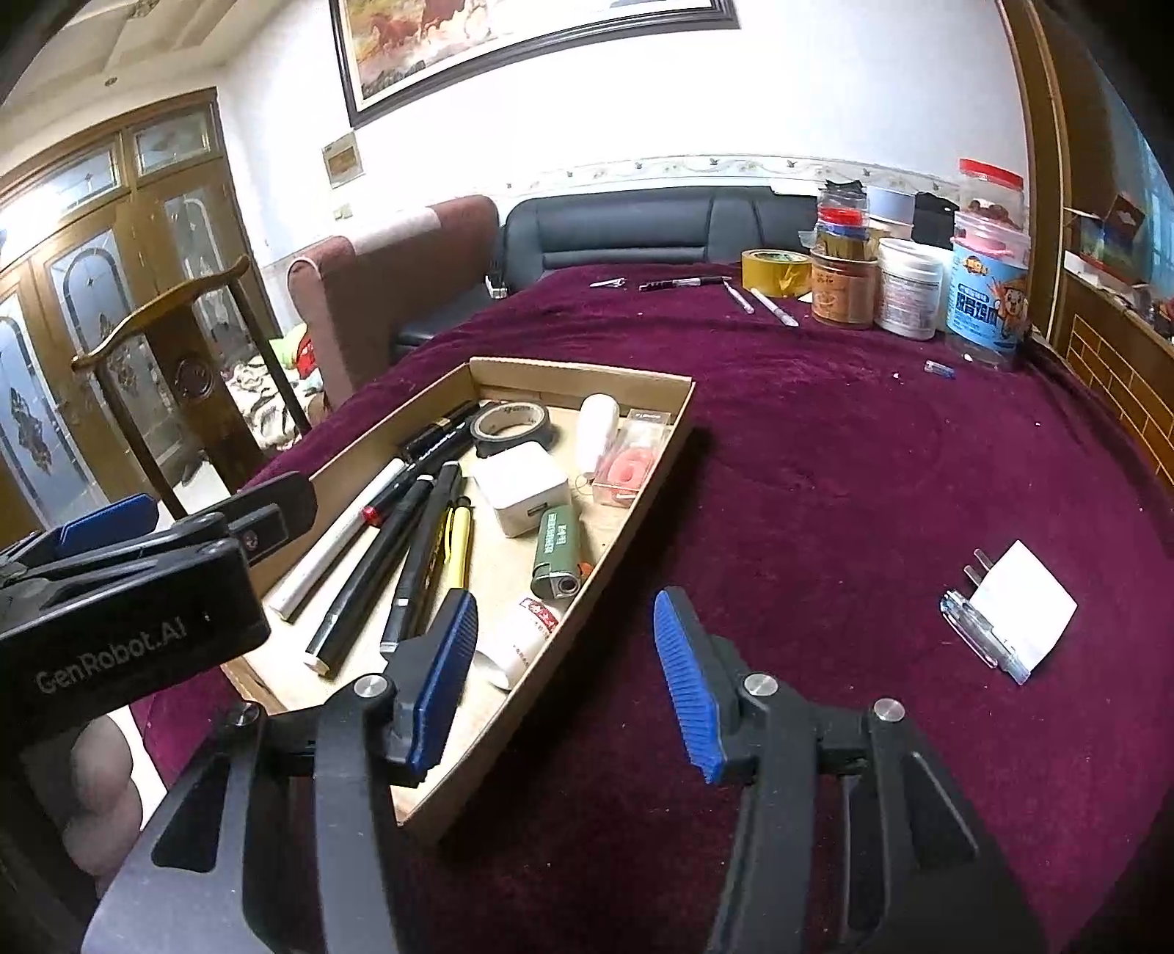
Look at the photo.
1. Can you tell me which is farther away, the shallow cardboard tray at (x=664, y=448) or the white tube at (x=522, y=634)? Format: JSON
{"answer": "shallow cardboard tray"}
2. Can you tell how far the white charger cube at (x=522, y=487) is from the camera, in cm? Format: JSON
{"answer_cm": 24.4}
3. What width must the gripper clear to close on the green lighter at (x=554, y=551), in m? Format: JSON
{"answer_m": 0.020}
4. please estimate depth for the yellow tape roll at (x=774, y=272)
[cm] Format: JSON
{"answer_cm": 50.2}
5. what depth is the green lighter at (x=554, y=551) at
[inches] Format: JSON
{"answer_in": 7.6}
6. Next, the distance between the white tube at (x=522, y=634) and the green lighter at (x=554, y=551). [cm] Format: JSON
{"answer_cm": 4.1}
